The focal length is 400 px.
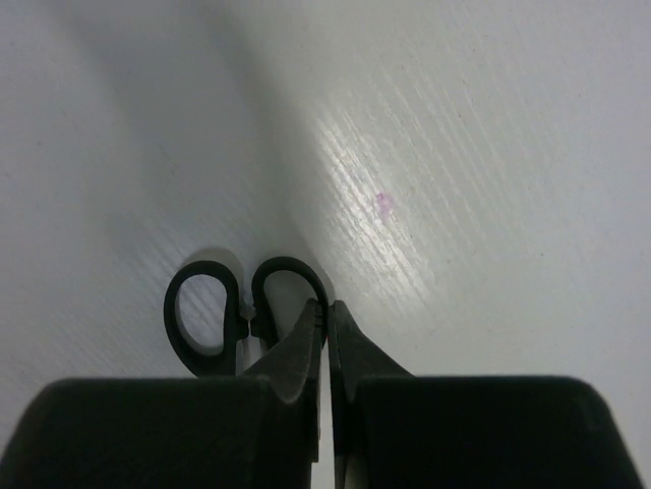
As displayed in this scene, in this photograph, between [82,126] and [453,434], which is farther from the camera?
[82,126]

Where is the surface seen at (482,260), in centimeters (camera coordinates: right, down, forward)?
(6.0, 0.5, 15.7)

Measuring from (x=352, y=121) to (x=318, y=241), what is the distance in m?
0.04

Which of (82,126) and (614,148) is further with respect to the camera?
(614,148)

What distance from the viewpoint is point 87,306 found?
0.462ft

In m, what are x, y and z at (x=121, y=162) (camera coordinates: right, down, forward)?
(-0.067, -0.027, 0.128)

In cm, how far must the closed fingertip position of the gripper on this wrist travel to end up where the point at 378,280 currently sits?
2.4

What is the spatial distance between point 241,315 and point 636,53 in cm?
17.0

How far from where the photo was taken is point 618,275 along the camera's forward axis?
0.17 m

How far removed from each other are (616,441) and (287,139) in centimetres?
12.0

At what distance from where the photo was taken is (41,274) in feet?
0.44

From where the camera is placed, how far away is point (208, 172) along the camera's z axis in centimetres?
13.3

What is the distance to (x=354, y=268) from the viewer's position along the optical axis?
0.494 feet

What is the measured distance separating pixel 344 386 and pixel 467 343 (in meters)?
0.11

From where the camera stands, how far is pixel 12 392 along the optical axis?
0.15 meters

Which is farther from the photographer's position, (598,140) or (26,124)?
(598,140)

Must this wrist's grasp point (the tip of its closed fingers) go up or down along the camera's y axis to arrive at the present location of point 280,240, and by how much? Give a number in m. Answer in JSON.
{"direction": "up", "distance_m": 0.026}

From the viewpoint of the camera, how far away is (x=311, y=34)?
0.12 meters

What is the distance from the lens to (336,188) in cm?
14.0

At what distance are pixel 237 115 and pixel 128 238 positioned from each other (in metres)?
0.06

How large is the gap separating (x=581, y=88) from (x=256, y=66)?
11.4 centimetres

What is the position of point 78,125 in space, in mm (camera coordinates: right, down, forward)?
(-78, -38, 123)

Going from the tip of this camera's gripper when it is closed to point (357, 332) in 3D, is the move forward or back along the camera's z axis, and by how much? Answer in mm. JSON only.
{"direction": "back", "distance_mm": 40}

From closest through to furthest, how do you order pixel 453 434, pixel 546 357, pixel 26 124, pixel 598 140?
pixel 453 434 < pixel 26 124 < pixel 598 140 < pixel 546 357

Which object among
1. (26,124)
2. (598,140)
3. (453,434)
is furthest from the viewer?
(598,140)

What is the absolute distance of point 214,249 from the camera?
0.14m

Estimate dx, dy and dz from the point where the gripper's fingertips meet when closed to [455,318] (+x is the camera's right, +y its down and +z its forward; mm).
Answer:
(53, 6, 15)
